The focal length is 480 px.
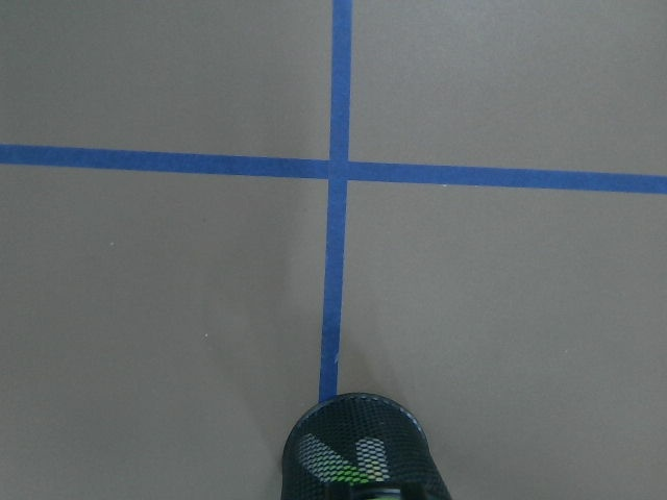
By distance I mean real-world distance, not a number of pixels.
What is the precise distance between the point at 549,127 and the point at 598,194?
0.046 m

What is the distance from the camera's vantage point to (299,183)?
256 millimetres

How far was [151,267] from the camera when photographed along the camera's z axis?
0.840 feet

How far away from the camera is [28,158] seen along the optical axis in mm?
248

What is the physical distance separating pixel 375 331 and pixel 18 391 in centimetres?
19.6

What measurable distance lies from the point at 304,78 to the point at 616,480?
0.954 feet

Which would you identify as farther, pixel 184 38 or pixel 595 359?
pixel 595 359

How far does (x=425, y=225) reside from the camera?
0.261 meters

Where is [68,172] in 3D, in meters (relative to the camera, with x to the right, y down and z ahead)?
(-0.138, -0.039, 0.249)

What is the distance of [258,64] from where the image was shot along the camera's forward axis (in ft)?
0.816

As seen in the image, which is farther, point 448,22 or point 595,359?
point 595,359

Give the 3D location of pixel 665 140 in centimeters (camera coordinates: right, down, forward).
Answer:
(18.2, -5.9, 26.3)

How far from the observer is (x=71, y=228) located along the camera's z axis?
252 mm

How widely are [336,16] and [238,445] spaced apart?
23.7 cm

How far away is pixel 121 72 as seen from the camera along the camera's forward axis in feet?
0.806

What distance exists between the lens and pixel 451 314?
267mm

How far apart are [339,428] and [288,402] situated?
1.51 inches

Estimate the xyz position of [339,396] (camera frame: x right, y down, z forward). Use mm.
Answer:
(3, 82, 265)

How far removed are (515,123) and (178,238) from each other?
0.190 metres

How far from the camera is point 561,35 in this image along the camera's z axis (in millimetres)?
254

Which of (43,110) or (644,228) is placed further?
(644,228)
